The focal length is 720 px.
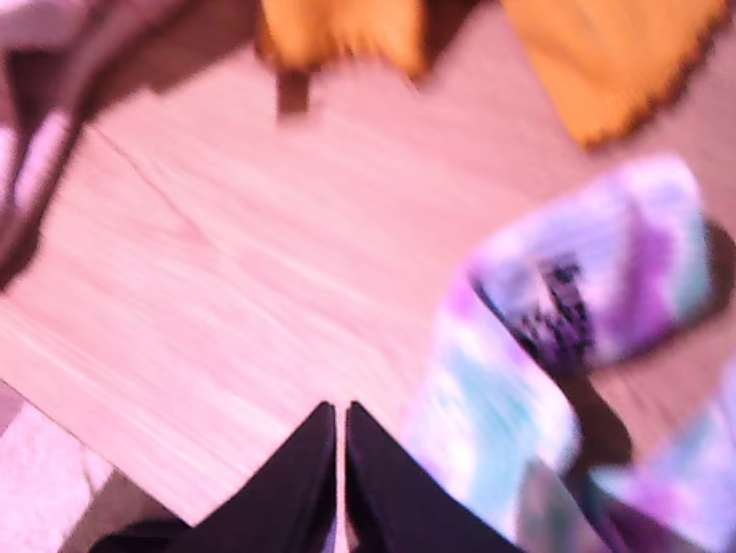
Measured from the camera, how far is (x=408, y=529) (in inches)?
3.40

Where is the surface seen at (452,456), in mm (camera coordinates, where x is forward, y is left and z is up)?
(235, -27, -57)

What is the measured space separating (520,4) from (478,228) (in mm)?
101

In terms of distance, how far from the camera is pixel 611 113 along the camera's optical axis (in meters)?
0.284

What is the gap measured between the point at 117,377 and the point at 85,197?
0.303 feet

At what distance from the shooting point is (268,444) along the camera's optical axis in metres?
0.275

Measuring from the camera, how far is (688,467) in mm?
220

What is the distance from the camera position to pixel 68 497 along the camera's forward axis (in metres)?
1.070

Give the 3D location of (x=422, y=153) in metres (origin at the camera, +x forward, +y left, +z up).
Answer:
(0.308, -0.023, 0.052)

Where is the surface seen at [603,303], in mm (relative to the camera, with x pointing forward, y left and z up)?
(226, -72, -8)

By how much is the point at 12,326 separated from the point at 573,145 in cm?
25.4

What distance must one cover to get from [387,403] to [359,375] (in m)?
0.015

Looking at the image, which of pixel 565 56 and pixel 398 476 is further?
pixel 565 56

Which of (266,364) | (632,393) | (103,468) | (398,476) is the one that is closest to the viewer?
(398,476)

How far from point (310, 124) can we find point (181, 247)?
0.262 feet

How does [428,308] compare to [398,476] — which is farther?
[428,308]

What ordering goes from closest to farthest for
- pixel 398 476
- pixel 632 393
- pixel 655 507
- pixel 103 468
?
pixel 398 476 → pixel 655 507 → pixel 632 393 → pixel 103 468

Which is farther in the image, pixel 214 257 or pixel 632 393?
pixel 214 257

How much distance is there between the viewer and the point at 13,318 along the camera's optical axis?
32.0 cm

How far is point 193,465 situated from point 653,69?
234 mm

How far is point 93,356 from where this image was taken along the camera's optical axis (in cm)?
30.4

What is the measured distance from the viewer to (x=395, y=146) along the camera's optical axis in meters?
0.312

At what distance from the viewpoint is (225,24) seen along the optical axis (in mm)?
358
